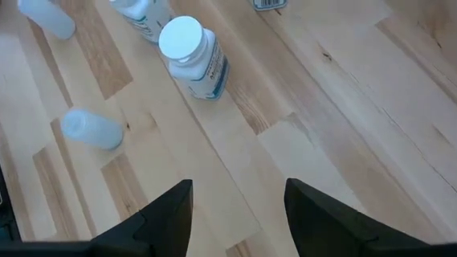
**Question:** Seen from the camera, does reaching the big white bottle @ (x=192, y=52) from its right put the hand between the small bottle @ (x=92, y=128) and the big white bottle @ (x=192, y=52)?
**Answer:** No.

**Question:** When listing objects in order starting from the image's left edge, does the small bottle @ (x=92, y=128) come after or before the gripper?
**Answer:** Before.

